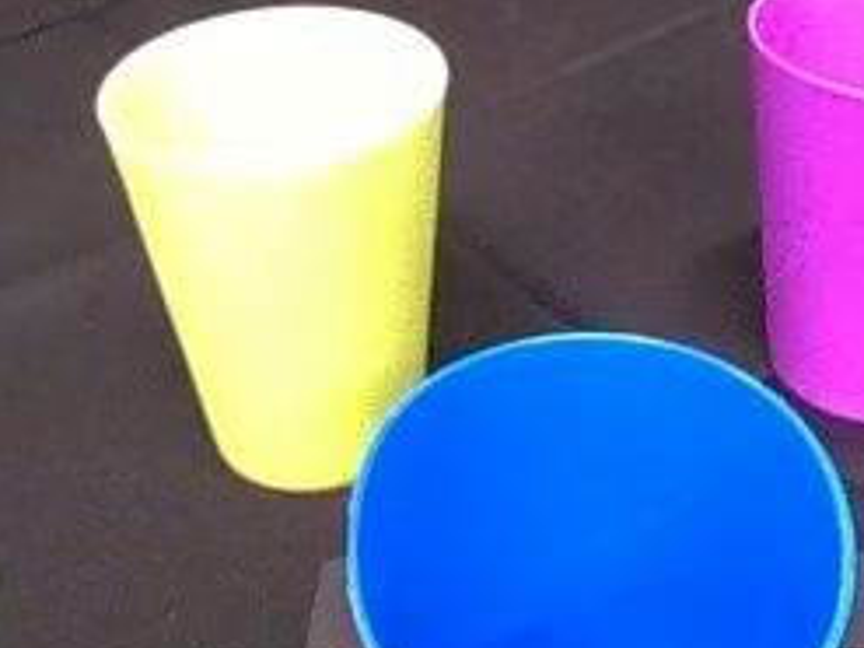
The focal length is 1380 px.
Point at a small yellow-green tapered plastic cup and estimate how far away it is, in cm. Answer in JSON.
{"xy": [323, 331], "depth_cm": 25.0}
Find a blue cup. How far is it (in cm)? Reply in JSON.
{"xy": [603, 534], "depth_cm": 18.7}
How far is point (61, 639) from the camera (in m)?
0.248
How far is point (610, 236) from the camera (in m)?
0.353
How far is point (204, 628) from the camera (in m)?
0.249
